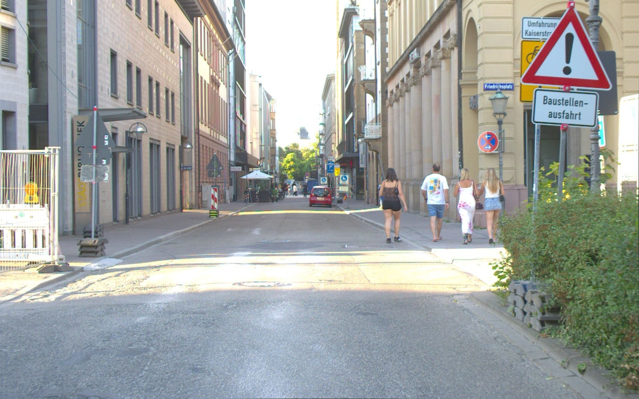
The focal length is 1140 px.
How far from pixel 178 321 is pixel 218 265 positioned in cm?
696

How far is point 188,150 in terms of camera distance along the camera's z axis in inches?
2324

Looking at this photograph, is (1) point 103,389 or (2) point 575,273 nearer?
(1) point 103,389

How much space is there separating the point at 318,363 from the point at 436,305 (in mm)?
4522

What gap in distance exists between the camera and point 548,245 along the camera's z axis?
976 centimetres

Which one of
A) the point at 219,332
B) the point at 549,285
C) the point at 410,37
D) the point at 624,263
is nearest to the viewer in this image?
the point at 624,263

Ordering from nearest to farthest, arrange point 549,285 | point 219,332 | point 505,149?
point 549,285 → point 219,332 → point 505,149

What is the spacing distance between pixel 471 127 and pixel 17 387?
27.9 metres

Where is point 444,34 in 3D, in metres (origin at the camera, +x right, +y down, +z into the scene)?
(4.59, -5.77, 41.07)

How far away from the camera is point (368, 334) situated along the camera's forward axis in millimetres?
11020

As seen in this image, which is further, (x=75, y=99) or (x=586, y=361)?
(x=75, y=99)

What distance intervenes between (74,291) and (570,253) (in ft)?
28.8

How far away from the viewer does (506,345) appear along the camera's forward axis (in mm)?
10439

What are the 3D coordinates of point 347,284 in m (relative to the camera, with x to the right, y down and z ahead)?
(0.42, 1.22, 15.64)

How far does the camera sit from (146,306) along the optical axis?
13.5 m

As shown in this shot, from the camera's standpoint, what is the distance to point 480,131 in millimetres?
35270

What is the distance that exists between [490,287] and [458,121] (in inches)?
937

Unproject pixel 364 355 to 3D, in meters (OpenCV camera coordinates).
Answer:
(0.40, 1.36, 9.75)

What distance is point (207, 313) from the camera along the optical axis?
500 inches

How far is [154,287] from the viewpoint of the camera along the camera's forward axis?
51.2 feet

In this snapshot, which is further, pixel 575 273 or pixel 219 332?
pixel 219 332

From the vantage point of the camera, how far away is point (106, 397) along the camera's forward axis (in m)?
7.97

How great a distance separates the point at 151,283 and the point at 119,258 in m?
6.13
